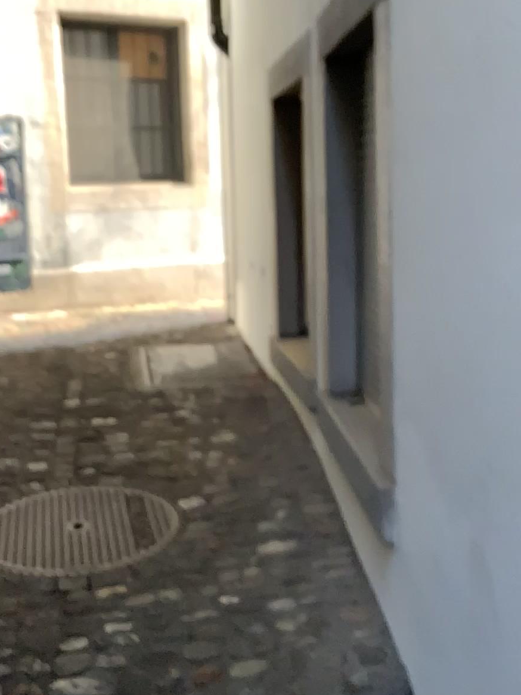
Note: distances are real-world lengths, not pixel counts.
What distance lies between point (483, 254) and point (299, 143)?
2570 mm

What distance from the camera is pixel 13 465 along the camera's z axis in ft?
12.5

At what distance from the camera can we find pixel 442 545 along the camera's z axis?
1890 mm

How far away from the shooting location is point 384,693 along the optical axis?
86.8 inches

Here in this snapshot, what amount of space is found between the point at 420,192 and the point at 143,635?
4.50ft

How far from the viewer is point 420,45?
188cm

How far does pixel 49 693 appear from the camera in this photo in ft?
7.43

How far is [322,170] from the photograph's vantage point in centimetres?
342

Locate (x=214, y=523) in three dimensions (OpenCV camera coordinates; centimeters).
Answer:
(-15, 59, 321)

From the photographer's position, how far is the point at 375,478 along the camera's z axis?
248 cm

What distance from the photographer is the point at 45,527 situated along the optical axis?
10.6 feet

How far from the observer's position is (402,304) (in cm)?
214

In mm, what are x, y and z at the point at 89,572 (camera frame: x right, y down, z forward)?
(-518, 682, 2899)

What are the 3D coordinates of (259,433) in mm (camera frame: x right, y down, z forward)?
(-5, 368, 4111)
